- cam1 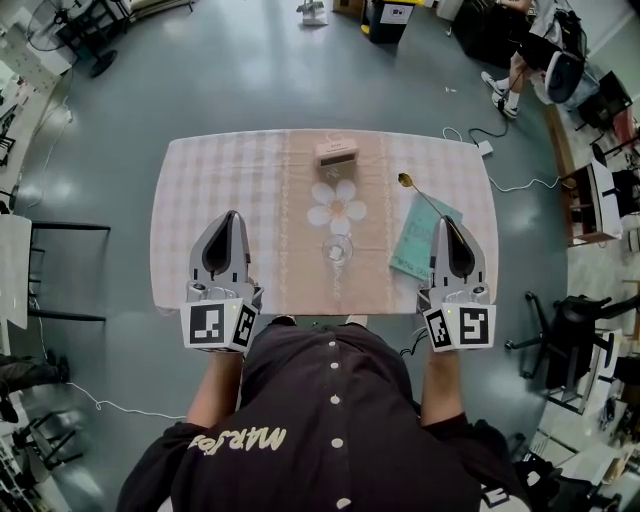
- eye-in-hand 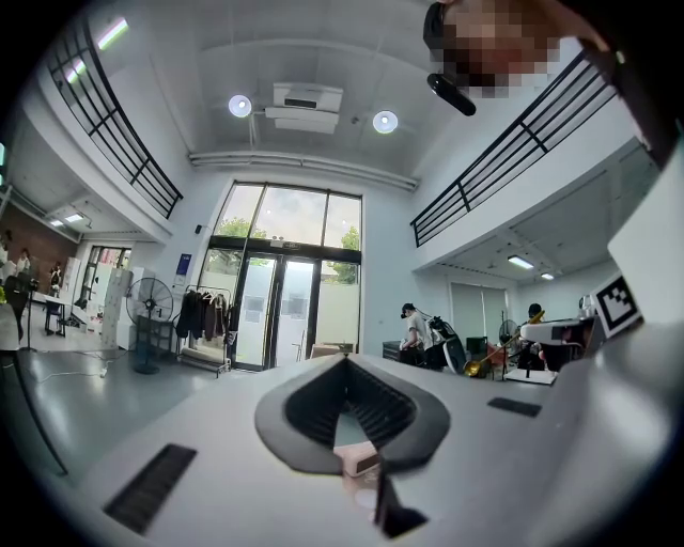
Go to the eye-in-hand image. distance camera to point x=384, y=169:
3.9 m
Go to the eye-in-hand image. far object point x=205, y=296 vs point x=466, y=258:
Point x=466, y=258
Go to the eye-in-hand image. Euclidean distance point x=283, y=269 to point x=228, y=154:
3.3 m
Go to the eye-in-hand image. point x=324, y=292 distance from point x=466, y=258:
3.3 m
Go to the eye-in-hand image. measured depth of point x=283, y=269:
3.2 m
